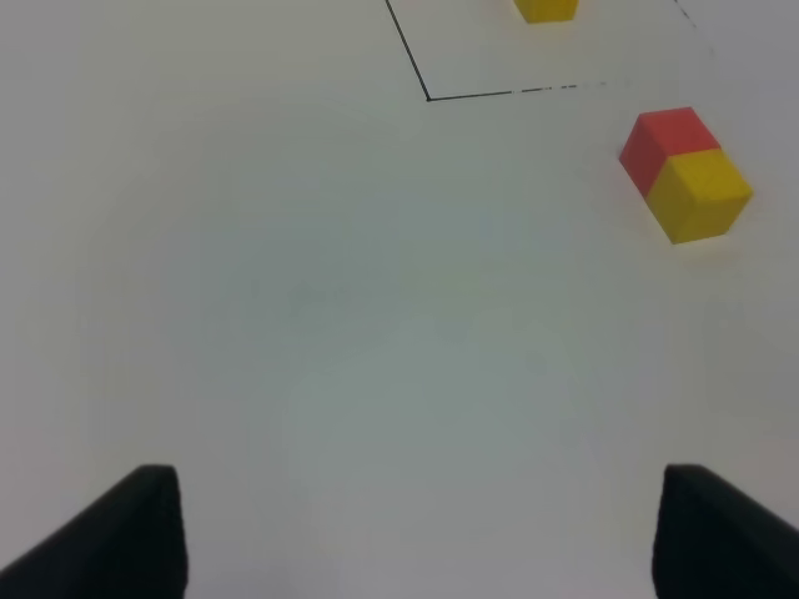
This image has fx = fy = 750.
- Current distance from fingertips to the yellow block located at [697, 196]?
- roughly 14.3 inches
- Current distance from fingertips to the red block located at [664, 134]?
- roughly 15.6 inches
